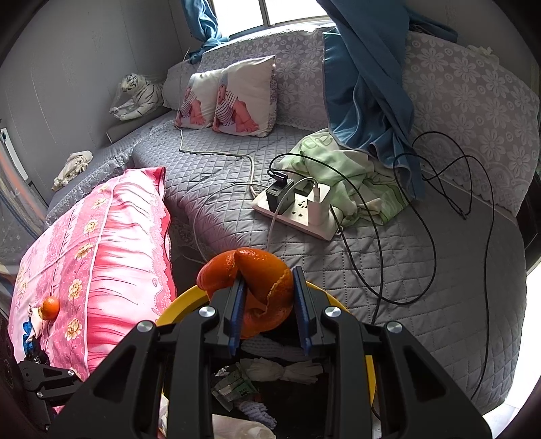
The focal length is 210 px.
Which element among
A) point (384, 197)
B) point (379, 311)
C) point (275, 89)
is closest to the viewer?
point (379, 311)

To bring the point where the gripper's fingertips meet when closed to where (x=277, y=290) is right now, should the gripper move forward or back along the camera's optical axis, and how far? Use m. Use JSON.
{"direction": "back", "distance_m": 0.027}

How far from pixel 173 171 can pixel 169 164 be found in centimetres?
8.3

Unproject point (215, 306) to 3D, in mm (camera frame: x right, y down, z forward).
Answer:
(-24, 38, 85)

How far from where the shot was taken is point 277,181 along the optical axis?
0.423 m

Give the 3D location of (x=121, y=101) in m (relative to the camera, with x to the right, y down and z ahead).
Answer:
(-1.488, -1.182, 1.424)

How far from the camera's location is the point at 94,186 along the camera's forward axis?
1078mm

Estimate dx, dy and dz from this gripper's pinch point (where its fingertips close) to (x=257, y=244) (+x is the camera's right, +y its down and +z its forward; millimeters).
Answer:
(-28, 13, 288)

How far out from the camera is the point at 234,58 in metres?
0.938

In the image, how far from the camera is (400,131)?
1.426ft

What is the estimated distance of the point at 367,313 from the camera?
0.917 ft

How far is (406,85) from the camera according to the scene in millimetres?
446

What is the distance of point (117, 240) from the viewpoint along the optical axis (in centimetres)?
33.3

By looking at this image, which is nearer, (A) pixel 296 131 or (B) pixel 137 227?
(B) pixel 137 227

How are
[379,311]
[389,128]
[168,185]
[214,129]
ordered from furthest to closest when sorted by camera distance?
1. [214,129]
2. [168,185]
3. [389,128]
4. [379,311]

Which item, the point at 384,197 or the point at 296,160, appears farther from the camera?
the point at 296,160

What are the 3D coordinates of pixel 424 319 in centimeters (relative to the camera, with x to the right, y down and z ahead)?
(25.3, 16.5, 24.2)

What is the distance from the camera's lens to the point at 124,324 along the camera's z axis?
0.225 meters

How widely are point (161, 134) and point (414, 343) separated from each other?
4.891 feet

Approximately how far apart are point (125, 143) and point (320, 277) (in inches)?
69.75

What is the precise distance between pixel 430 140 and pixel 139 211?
2.803 ft

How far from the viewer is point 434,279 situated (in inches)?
11.31

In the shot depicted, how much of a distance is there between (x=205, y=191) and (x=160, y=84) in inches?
80.37

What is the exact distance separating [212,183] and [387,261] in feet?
1.668

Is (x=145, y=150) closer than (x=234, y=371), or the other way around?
(x=234, y=371)

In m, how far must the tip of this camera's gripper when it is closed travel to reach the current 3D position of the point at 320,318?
0.057

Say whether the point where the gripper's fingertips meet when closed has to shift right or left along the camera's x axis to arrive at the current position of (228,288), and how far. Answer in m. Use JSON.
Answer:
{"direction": "left", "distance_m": 0.022}
